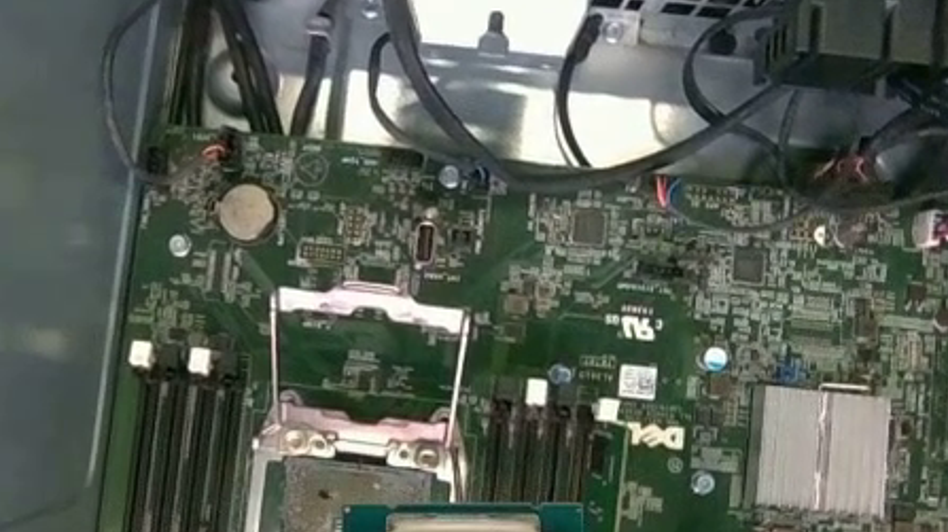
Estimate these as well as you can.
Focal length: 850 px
Q: How wide is the silver heatsink at (823,441) from the gripper's point of view?
A: 5 centimeters.
Q: Estimate depth: the silver heatsink at (823,441).
A: 29 centimeters.
